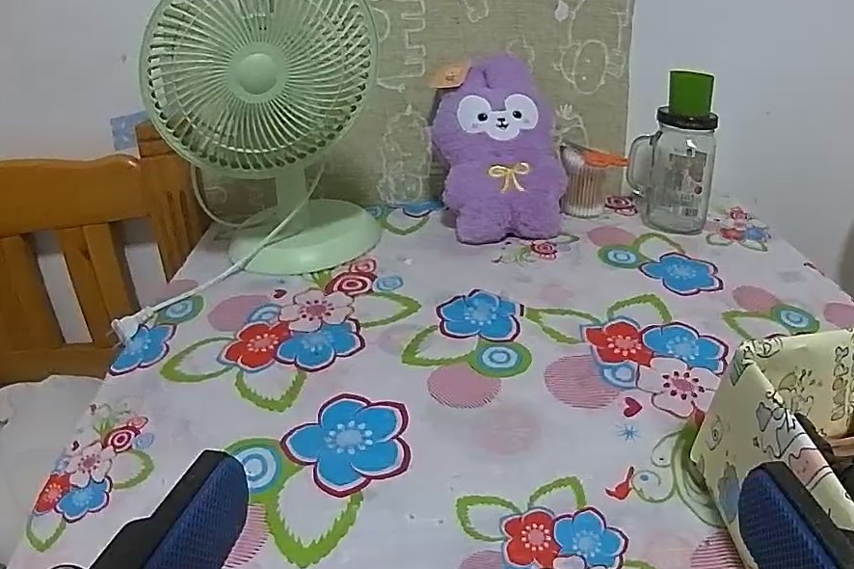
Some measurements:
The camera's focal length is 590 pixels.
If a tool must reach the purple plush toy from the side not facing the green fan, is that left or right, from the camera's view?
right
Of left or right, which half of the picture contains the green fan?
left
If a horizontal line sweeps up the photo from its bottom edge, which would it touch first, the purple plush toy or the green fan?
the purple plush toy
